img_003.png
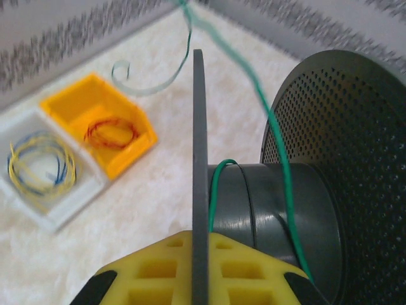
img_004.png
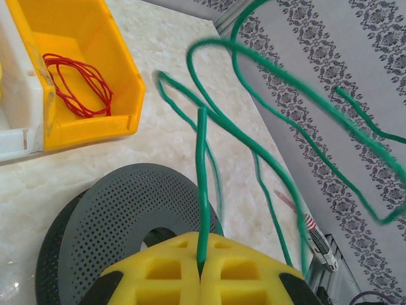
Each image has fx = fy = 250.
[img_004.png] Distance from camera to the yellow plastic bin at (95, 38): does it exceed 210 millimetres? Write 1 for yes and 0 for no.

1

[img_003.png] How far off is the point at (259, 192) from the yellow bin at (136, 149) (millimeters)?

371 millimetres

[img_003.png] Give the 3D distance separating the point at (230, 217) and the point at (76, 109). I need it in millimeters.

482 millimetres

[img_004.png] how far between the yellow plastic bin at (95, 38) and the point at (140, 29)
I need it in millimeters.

172 millimetres

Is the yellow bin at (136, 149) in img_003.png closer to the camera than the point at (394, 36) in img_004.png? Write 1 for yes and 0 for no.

1

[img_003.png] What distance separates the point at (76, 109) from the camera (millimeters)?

500 millimetres

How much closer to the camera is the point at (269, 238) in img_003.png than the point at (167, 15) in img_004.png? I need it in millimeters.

464 millimetres

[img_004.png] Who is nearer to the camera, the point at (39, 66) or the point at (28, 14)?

The point at (39, 66)

